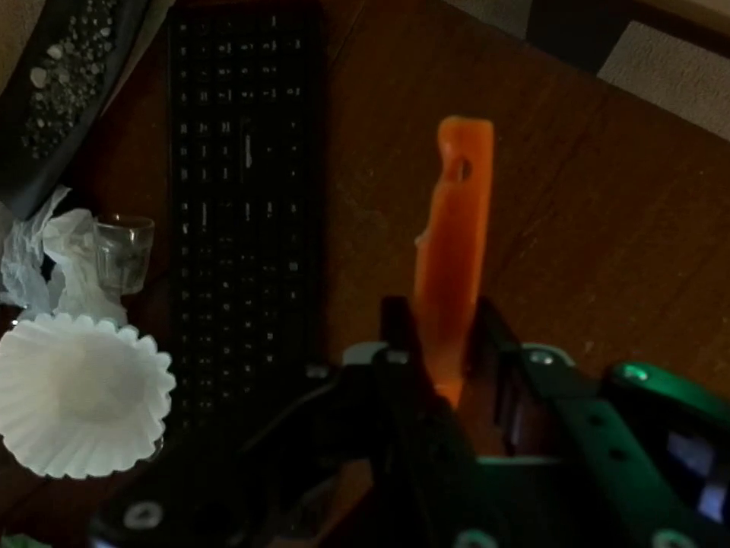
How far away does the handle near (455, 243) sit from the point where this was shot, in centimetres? 15.3
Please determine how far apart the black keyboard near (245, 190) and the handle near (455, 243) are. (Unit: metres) 0.338
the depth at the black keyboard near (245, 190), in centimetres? 46.2
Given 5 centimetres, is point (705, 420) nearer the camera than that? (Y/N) N.
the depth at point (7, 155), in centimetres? 50.5
